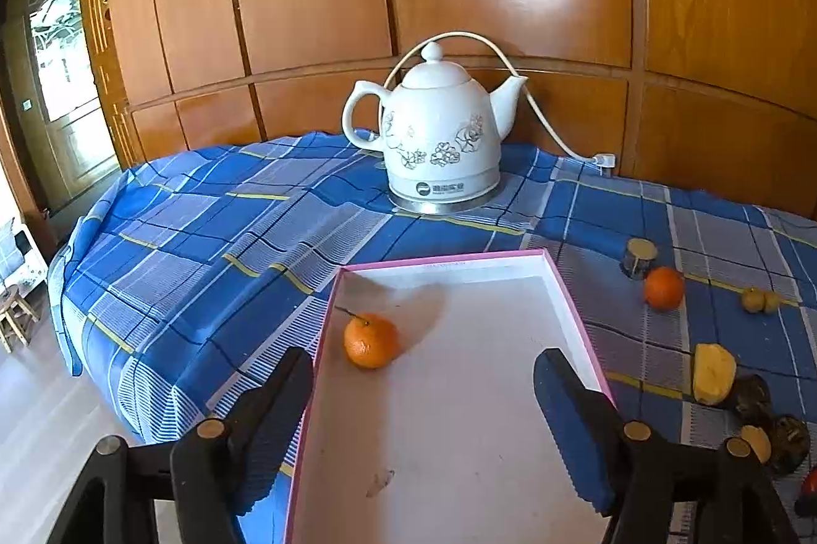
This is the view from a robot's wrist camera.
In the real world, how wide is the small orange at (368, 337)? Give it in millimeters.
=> Roughly 39 mm.
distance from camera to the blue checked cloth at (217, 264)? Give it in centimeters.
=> Roughly 38.4 cm.
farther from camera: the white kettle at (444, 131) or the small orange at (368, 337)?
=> The white kettle.
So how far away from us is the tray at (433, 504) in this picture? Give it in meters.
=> Roughly 0.185 m.
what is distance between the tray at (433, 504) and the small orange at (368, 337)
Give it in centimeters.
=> Roughly 12.3 cm.
